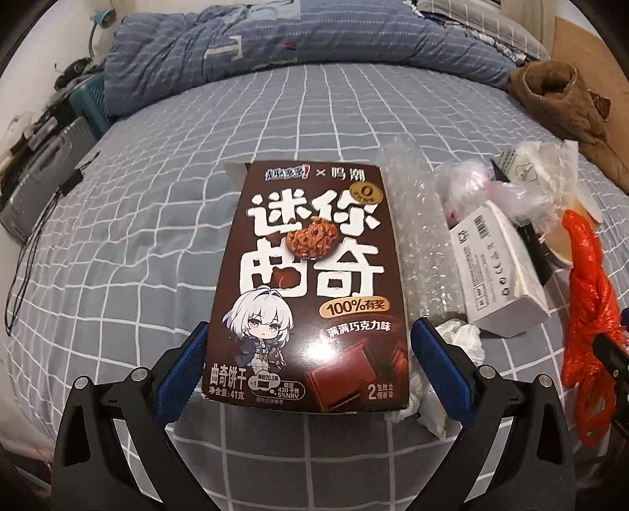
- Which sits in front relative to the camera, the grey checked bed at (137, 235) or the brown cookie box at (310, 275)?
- The brown cookie box.
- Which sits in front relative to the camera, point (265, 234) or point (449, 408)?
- Point (449, 408).
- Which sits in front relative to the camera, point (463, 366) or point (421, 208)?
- Point (463, 366).
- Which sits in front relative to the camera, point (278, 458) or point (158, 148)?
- Point (278, 458).
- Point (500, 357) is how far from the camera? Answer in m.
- 0.119 m.
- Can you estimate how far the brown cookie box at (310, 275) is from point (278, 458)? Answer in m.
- 0.105 m.
